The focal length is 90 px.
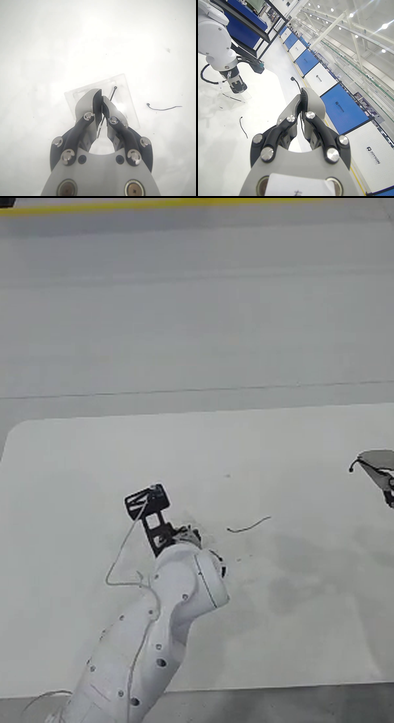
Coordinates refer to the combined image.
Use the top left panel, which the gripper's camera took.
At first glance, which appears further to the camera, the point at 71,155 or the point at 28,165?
the point at 28,165

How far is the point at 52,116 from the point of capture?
0.17 m

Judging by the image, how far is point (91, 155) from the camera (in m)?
0.07

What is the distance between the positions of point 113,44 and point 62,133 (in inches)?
8.02

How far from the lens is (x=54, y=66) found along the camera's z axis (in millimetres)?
167

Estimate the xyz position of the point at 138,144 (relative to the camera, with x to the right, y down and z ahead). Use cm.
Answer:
(3.2, 3.7, 6.7)

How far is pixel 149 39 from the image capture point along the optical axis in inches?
7.01

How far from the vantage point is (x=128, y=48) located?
0.578ft

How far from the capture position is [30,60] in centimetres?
16.2

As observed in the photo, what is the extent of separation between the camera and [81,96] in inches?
6.83

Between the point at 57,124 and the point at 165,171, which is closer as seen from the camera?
the point at 57,124

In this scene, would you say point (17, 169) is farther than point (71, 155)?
Yes

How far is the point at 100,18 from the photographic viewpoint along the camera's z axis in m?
0.17

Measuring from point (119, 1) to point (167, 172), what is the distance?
42.0 centimetres

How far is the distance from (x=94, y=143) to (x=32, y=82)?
167 mm

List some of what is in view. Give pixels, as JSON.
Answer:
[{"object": "black zip tie", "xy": [113, 93]}, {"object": "clear plastic plate", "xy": [128, 103]}]

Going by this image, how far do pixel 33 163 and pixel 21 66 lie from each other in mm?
189

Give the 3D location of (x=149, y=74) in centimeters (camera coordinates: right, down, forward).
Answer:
(11.1, -5.0, 18.3)
